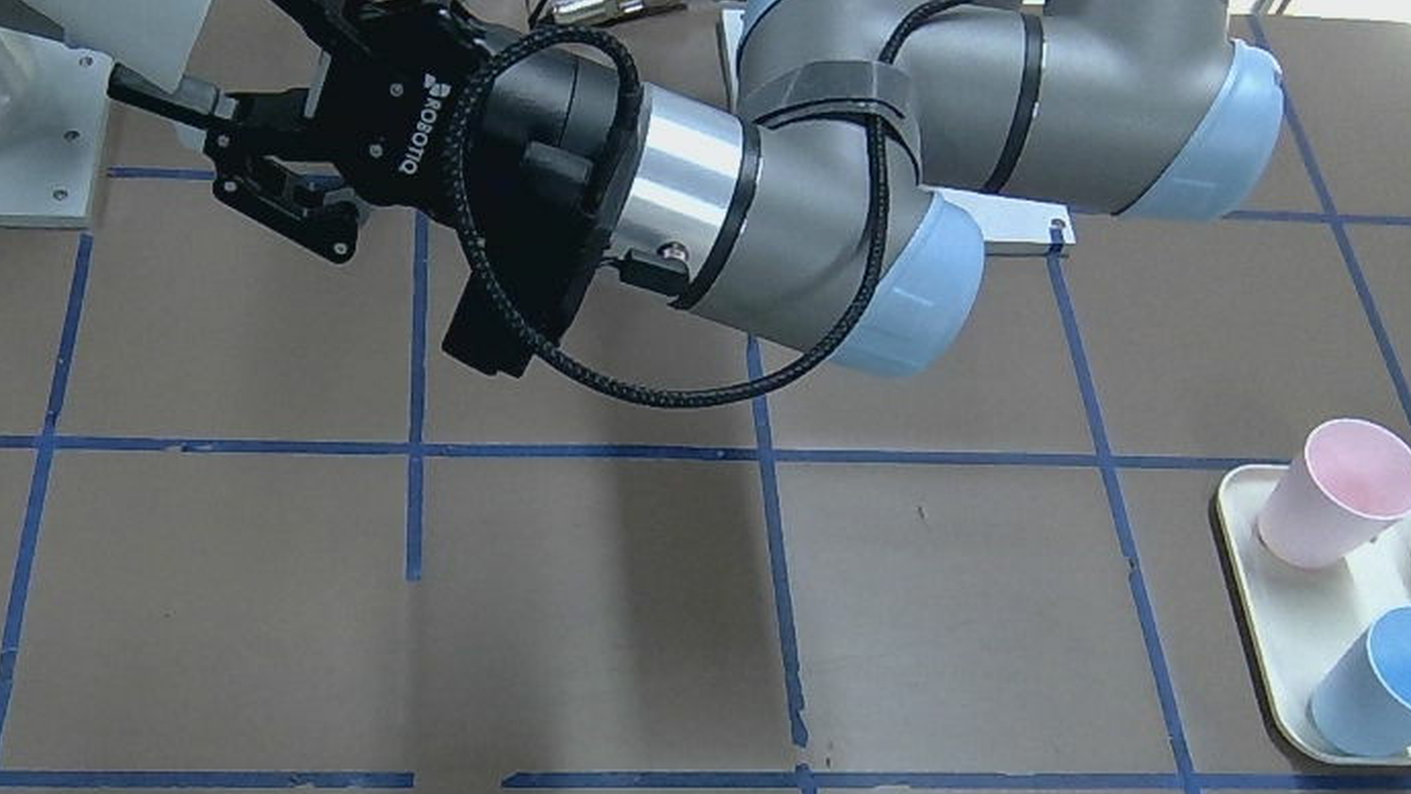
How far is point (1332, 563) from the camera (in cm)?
94.5
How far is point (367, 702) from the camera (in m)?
0.872
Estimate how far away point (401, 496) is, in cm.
94.9
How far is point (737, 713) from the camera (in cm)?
88.3
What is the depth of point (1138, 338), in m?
1.044
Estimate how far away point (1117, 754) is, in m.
0.879
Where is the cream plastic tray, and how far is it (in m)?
(1367, 659), 0.844 m
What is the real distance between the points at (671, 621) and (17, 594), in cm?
41.6
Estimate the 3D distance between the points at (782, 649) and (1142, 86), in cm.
42.0
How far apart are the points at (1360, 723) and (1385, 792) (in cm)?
5.7
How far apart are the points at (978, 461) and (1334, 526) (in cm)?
22.1
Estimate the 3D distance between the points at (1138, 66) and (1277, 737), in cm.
49.3
